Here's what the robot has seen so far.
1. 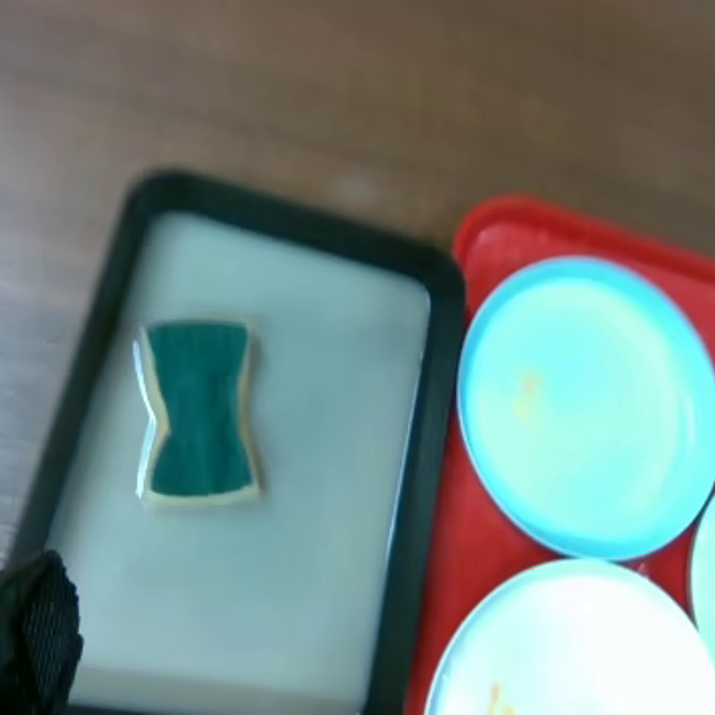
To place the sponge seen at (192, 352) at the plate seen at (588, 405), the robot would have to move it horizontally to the right in the image.
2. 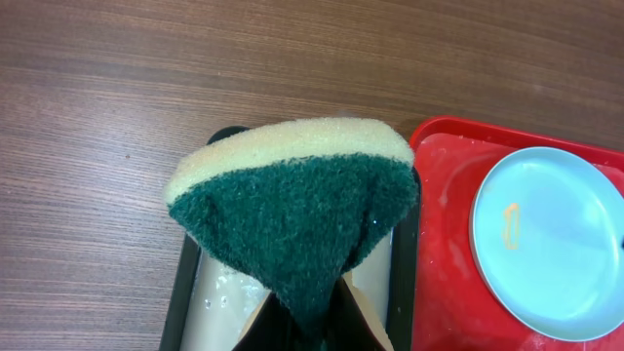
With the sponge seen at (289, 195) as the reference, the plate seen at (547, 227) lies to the right in the picture.
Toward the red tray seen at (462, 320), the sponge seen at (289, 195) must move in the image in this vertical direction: down.
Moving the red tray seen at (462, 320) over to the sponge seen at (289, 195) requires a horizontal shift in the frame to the left.
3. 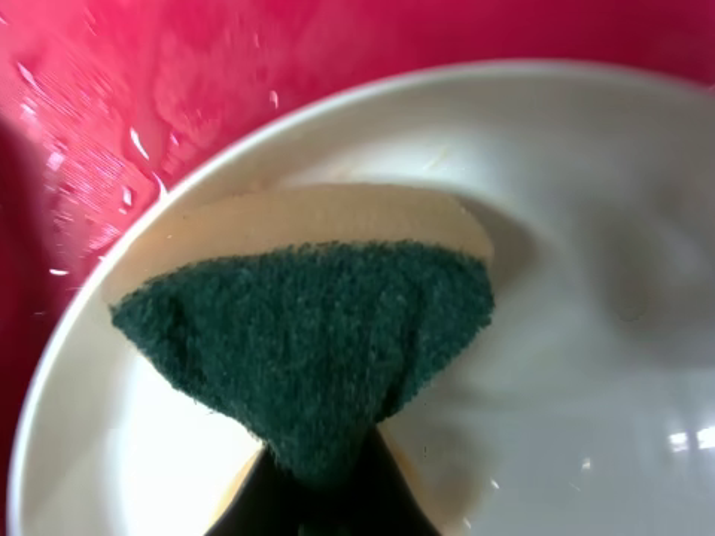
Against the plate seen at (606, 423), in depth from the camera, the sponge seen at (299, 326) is closer.
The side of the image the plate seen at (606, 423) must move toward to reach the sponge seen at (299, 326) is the left.
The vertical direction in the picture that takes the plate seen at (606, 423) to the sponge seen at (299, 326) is up.
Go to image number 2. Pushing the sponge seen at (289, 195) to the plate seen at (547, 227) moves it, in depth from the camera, farther
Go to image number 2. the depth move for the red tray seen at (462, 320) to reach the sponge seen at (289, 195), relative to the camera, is closer
